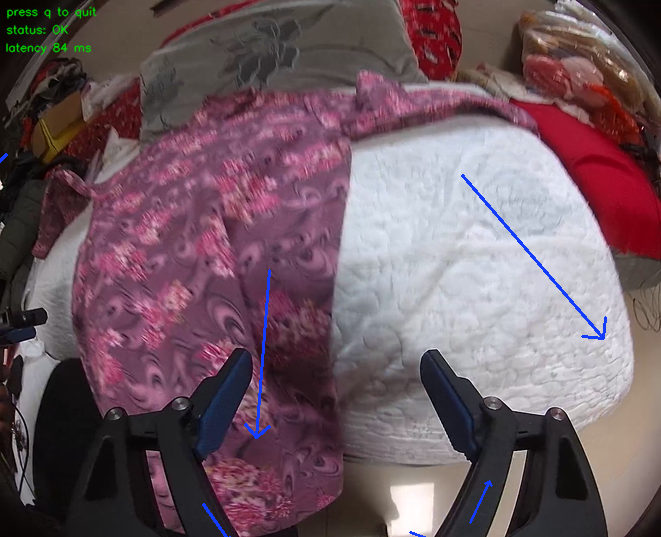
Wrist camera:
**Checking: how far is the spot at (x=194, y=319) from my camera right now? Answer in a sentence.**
The picture puts the spot at (x=194, y=319) at a depth of 13.9 cm.

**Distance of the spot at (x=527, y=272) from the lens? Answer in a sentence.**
From where the picture was taken, the spot at (x=527, y=272) is about 14.2 cm away.

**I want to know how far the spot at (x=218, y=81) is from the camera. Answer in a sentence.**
The spot at (x=218, y=81) is at a depth of 34.2 cm.

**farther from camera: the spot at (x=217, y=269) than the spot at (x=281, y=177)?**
no

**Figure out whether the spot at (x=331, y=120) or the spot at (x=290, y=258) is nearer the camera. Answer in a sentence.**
Between the spot at (x=331, y=120) and the spot at (x=290, y=258), the nearer to the camera turns out to be the spot at (x=290, y=258).

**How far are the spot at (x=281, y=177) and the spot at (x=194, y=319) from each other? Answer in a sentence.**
A string stretched from the spot at (x=281, y=177) to the spot at (x=194, y=319) would measure 14.6 cm.

